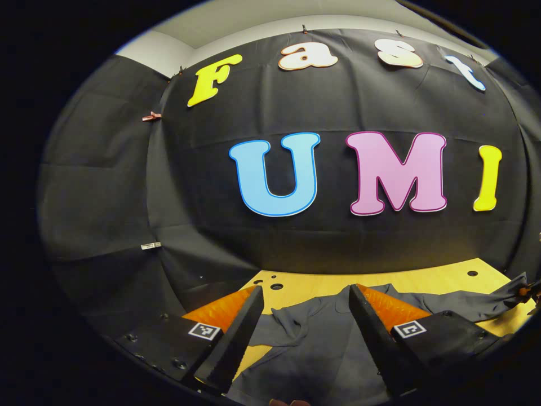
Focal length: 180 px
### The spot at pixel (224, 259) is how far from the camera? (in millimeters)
Seen from the camera, the spot at pixel (224, 259) lies at a depth of 380 mm.

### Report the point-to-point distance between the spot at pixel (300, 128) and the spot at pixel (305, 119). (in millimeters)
The 3D distance between the spot at pixel (300, 128) and the spot at pixel (305, 119) comes to 17 mm.

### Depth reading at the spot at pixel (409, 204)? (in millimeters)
The camera is separated from the spot at pixel (409, 204) by 209 mm.

